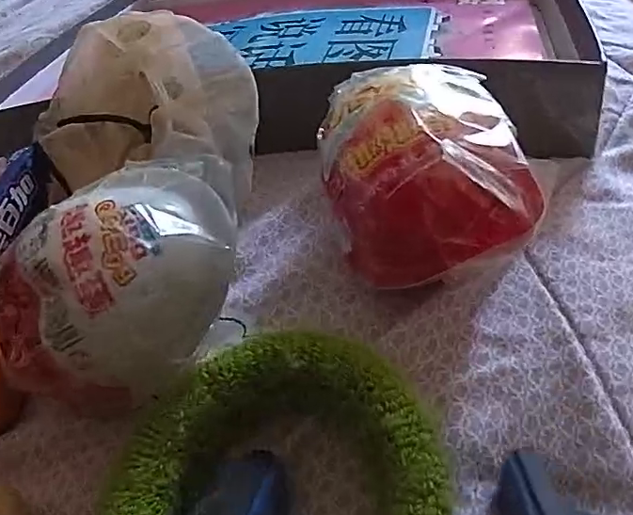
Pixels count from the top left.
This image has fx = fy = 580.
Is point <29, 471> farther from the camera than point <593, 463>? Answer: Yes
Point <72, 297> is how far from the camera? Roughly is fine. Reply in plain English. Answer: I'd estimate 0.11 meters.
Pick the nearer of point <7, 119> and point <118, 287>. Reply in plain English. Answer: That's point <118, 287>.
Could you estimate how far point <355, 25> is from the camera? Roughly is fine. Reply in plain English. Answer: Approximately 0.31 meters.
Check whether the distance from the camera to point <69, 148> is below 0.2 meters. Answer: Yes
